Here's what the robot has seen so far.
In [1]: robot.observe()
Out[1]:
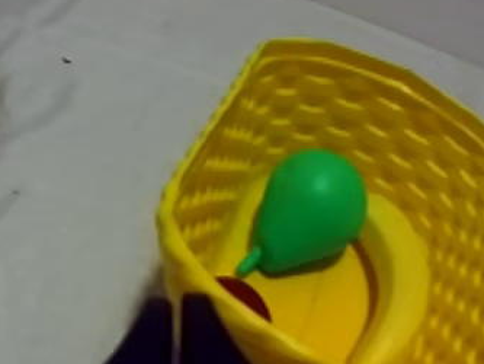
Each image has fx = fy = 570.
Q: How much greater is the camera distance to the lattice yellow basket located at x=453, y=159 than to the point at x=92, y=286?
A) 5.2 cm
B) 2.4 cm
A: A
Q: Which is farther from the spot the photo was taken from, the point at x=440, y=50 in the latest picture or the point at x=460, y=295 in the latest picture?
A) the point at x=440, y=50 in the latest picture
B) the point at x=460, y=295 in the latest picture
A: A
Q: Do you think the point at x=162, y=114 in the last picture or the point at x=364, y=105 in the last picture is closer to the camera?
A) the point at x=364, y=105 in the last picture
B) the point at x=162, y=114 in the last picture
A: A
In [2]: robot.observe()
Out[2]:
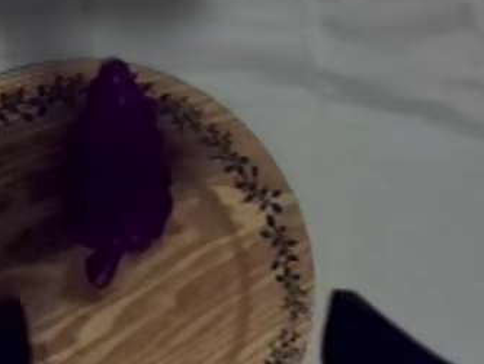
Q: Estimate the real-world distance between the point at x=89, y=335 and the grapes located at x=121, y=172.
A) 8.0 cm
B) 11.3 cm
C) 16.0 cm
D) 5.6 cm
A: B
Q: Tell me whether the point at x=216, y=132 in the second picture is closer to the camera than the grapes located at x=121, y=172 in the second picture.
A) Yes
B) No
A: B
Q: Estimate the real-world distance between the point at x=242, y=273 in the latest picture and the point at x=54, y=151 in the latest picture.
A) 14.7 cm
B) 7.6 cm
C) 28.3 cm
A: A
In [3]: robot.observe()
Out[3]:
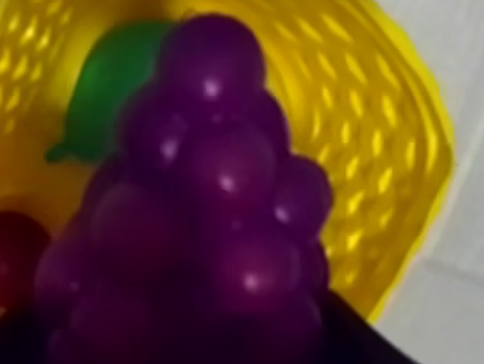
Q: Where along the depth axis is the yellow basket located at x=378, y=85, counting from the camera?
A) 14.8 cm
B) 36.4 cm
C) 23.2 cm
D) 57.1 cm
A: C
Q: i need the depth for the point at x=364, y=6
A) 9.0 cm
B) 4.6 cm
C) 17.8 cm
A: C
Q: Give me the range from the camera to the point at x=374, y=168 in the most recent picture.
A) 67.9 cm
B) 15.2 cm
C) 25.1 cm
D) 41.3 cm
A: C
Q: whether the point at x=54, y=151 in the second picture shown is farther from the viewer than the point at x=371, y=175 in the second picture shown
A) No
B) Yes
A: A
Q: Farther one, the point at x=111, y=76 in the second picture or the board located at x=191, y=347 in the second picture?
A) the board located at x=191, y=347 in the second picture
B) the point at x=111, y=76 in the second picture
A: A
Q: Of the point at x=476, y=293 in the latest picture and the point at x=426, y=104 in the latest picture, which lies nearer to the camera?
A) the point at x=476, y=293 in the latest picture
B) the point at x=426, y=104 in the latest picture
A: B
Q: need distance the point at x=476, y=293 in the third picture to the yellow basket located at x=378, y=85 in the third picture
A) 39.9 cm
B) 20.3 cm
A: B
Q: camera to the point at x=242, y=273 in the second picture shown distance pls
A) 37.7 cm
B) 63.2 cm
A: A
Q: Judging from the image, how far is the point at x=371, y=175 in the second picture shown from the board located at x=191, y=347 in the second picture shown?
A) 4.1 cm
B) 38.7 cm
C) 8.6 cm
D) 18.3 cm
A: D
